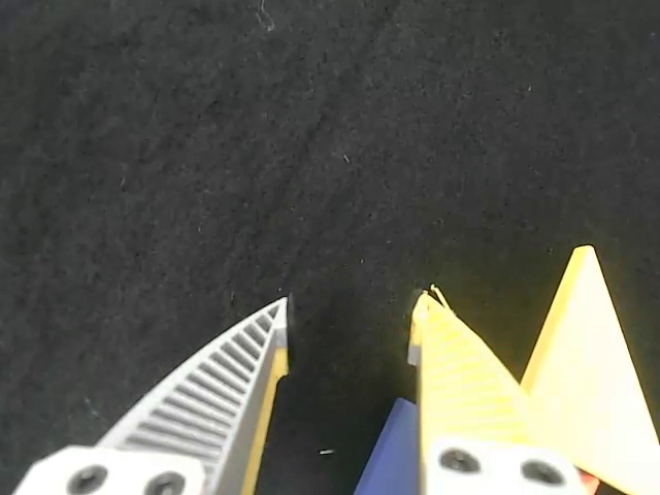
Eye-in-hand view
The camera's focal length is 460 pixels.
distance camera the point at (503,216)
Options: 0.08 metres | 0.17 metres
0.17 metres
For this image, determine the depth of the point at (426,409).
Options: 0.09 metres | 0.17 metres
0.09 metres
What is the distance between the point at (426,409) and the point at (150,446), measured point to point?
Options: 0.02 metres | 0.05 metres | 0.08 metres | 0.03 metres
0.05 metres
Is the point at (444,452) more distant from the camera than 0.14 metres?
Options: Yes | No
No
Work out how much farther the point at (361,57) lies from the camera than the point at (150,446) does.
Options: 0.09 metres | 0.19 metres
0.09 metres
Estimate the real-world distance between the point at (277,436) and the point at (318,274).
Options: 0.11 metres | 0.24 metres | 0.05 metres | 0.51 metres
0.05 metres
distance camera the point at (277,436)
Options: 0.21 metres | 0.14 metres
0.14 metres
